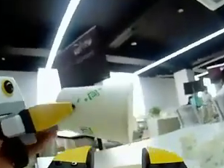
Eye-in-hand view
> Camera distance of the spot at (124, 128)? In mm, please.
Maybe 142 mm.
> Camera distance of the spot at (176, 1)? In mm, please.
Maybe 2522 mm.
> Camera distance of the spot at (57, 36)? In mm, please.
Maybe 3034 mm.
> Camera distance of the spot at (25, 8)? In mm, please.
Maybe 2366 mm.
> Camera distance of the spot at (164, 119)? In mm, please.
Maybe 3852 mm.
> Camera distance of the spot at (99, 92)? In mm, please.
Maybe 156 mm.
